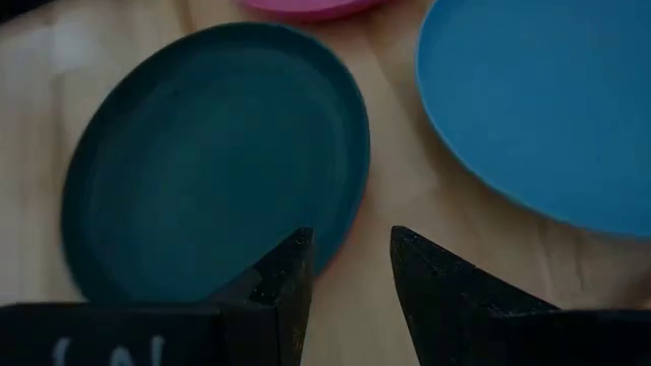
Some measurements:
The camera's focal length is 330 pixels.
Direction check: does moving the dark teal plate located at x=220, y=161 to the light blue plate located at x=534, y=71 mean going left or right in the image?
Answer: right
With respect to the picture, does the light blue plate located at x=534, y=71 head down or up to reach the dark teal plate located at x=220, y=161?
Answer: down
